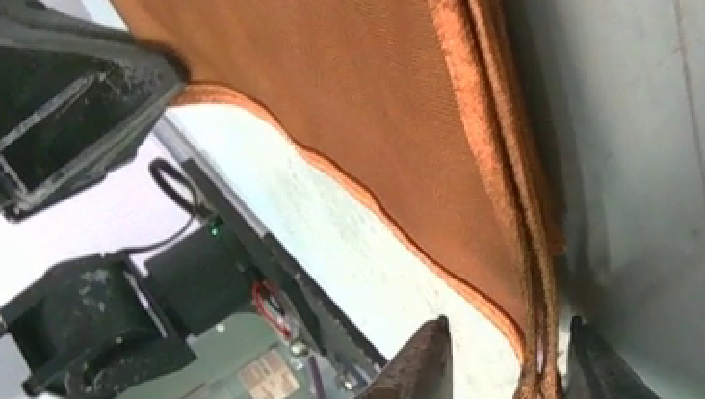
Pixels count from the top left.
closest to lens, the spot at pixel (390, 293) or the spot at pixel (22, 56) = spot at pixel (390, 293)
closest to lens, the spot at pixel (397, 263) or the spot at pixel (351, 87) = spot at pixel (351, 87)
closest to lens, the spot at pixel (532, 361) or the spot at pixel (661, 290) = spot at pixel (661, 290)
camera depth of the spot at pixel (185, 186) (millimetres) = 661
direct distance the spot at pixel (532, 361)–the spot at pixel (397, 263) (millimetres) = 103
